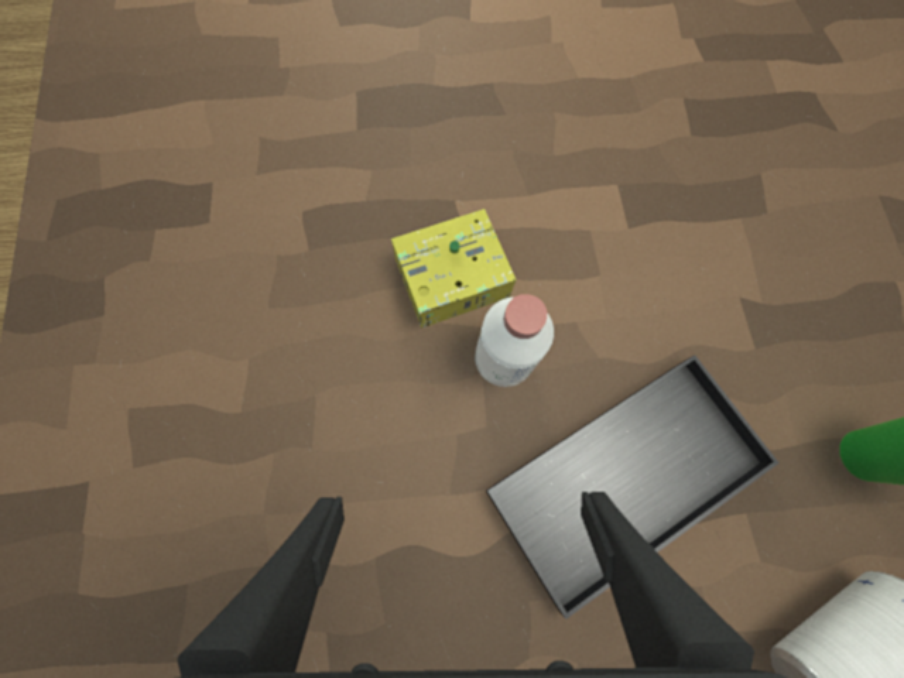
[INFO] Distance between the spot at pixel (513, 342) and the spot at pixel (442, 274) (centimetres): 11.5 cm
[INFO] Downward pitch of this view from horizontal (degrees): 73°
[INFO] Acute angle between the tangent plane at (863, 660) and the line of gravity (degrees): 57°
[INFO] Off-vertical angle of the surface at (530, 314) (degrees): 90°
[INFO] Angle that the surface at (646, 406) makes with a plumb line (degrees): 90°
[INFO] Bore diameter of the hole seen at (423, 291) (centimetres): 1.0 cm
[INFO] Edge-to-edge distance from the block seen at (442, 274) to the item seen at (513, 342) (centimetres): 2.7 cm
